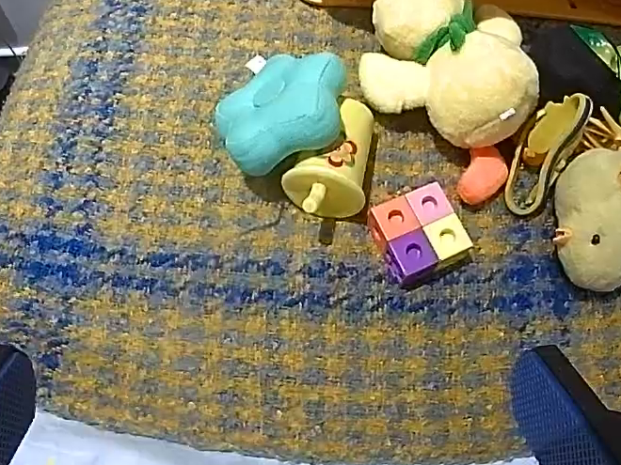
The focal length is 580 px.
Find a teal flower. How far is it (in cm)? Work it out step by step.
Location: (280, 114)
Edges: (218, 136), (345, 80)
Apparent size = √((345 − 218)² + (136 − 80)²) = 139 px
Real size ≈ 7.1 cm
Distance from the camera = focal length × real size ÷ apparent size = 580 × 7.1 ÷ 139 = 29.6 cm
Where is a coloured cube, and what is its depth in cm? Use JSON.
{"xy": [417, 241], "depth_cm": 27.0}
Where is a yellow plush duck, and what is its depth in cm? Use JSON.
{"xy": [459, 76], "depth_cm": 27.0}
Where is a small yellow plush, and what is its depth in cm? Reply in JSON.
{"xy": [605, 222], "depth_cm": 24.2}
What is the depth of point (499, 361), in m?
0.26
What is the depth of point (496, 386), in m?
0.25
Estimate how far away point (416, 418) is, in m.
0.26
